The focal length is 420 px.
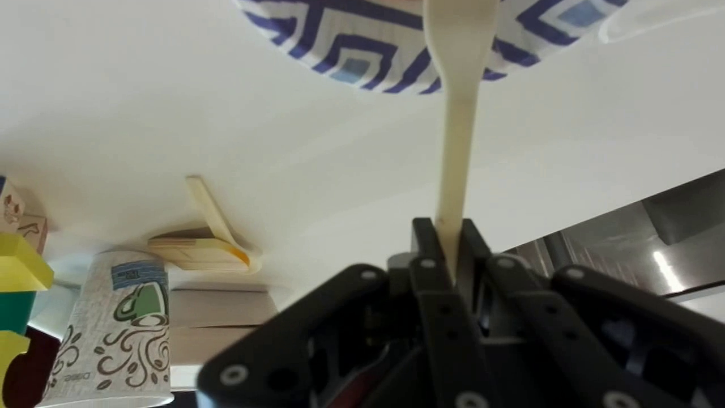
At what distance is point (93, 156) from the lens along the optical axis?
237mm

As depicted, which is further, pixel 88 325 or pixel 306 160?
pixel 88 325

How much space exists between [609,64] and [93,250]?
384mm

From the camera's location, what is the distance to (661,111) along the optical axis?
0.862ft

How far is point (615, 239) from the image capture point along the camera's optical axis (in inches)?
111.52

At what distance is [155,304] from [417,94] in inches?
10.47

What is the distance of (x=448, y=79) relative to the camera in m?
0.139

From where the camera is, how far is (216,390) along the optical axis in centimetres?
7.8

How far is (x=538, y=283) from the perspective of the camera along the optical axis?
118 millimetres

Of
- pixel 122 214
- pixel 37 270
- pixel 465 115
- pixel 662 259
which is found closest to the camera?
pixel 465 115

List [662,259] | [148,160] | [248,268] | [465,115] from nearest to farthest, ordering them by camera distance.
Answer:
[465,115] → [148,160] → [248,268] → [662,259]

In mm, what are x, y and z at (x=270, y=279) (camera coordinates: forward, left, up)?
(442, 101, -79)

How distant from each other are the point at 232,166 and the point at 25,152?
10.8 centimetres

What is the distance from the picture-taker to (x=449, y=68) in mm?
138

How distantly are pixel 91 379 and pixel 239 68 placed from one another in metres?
0.241

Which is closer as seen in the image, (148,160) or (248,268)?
(148,160)

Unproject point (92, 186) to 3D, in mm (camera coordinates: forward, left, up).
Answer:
(261, 172, 12)

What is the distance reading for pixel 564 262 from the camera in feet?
4.196

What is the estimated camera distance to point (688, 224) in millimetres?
1243

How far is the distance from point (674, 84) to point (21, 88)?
0.341 meters

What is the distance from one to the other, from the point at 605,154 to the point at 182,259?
34.0 centimetres

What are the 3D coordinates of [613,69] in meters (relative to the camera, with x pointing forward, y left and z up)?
(0.224, -0.134, 0.074)

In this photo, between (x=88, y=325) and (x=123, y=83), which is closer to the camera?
(x=123, y=83)
